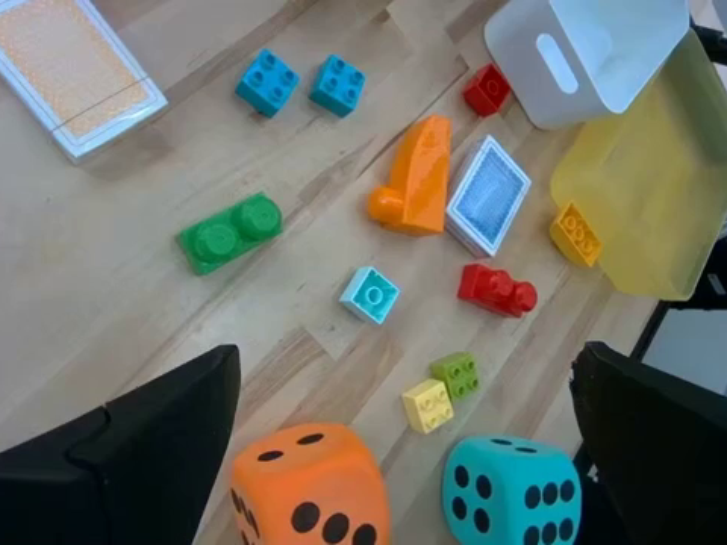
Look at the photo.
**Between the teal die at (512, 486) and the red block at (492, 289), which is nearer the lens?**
The teal die is closer.

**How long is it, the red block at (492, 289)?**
It's about 0.066 m long.

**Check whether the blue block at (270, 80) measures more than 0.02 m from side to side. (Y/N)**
Y

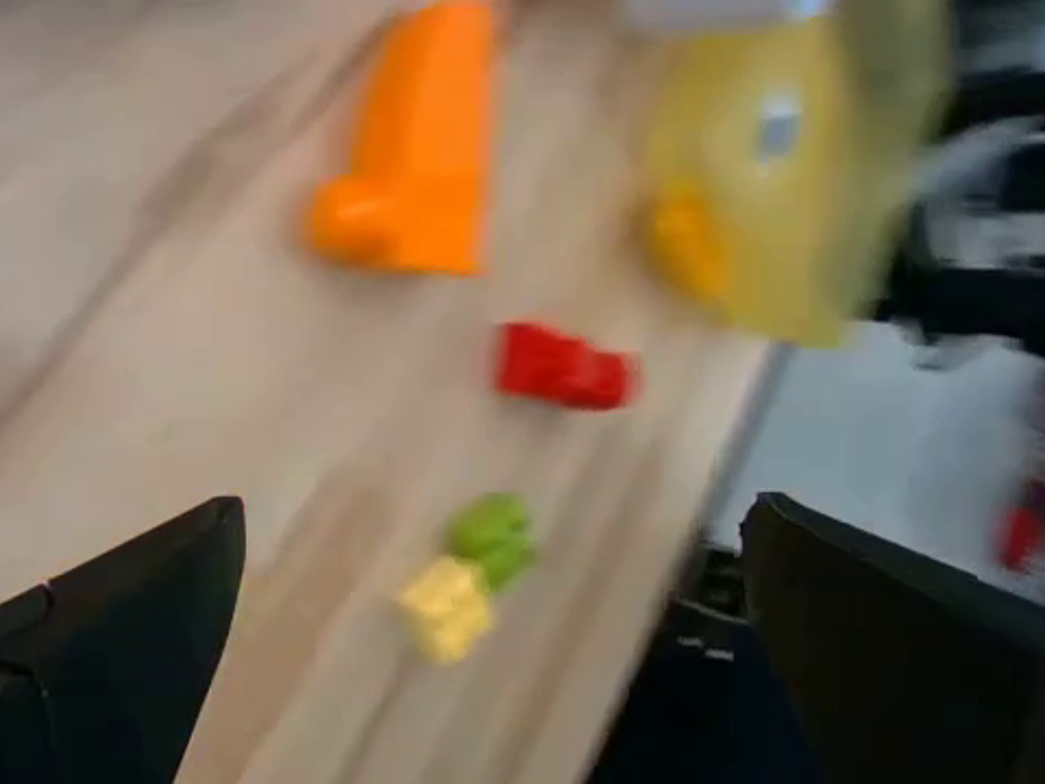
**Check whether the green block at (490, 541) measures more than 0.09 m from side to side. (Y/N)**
N

